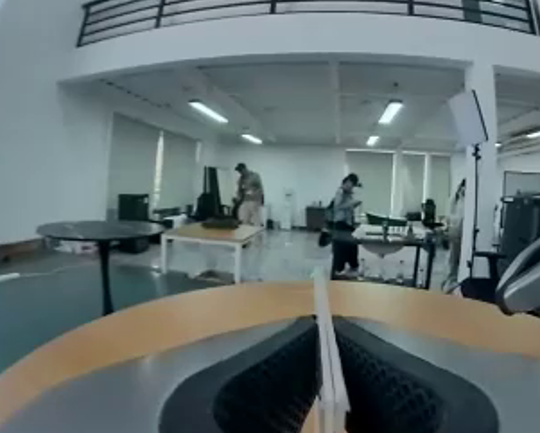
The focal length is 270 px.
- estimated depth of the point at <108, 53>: 295.2 centimetres
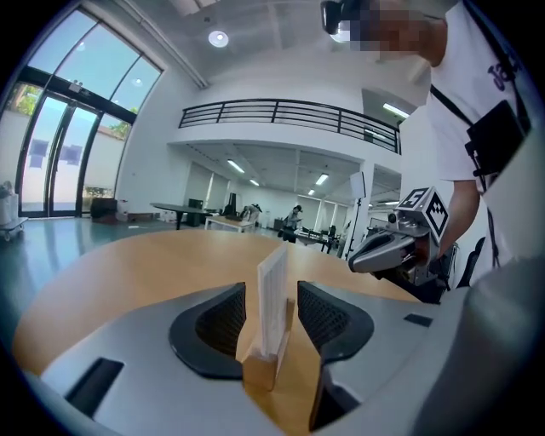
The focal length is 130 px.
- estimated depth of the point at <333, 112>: 226.4 centimetres
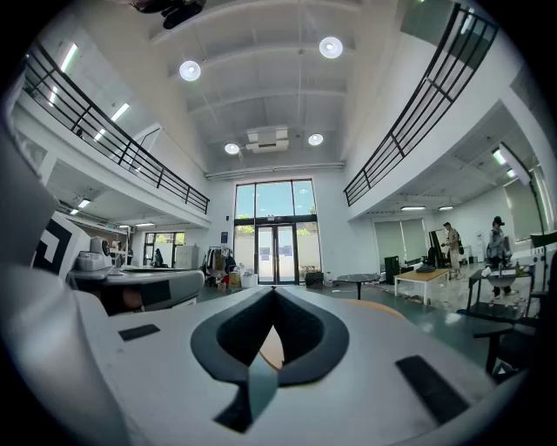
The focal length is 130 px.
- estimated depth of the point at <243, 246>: 519.2 centimetres
